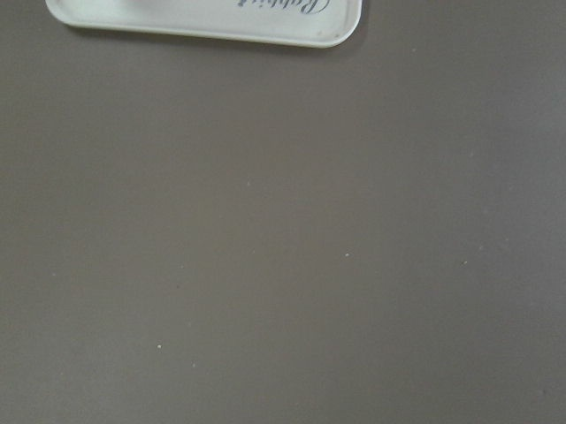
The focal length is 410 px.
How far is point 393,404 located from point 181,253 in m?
0.24

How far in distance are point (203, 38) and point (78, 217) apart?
212 mm

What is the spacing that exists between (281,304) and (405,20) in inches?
11.44

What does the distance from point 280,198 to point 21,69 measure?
0.943 feet

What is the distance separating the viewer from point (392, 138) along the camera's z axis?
38.4 cm

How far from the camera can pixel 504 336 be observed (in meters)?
0.38

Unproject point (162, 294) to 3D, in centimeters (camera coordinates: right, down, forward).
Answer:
(-11.6, 7.7, 39.4)

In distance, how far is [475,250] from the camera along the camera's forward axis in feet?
1.24

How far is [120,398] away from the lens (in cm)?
39.5

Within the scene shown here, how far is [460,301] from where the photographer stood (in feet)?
1.24

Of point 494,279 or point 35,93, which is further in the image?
point 35,93

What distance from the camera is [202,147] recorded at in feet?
1.29

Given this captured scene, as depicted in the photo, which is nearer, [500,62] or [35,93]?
[500,62]

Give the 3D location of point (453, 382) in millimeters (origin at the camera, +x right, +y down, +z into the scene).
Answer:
(156, 155, 378)

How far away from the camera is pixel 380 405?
1.252 feet

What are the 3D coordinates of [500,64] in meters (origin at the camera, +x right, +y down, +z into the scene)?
(0.201, -0.138, 0.379)

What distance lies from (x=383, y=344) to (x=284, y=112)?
0.24m

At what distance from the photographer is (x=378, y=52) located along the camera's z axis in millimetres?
386

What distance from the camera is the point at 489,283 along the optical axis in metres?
0.38

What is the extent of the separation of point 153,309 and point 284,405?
153 millimetres
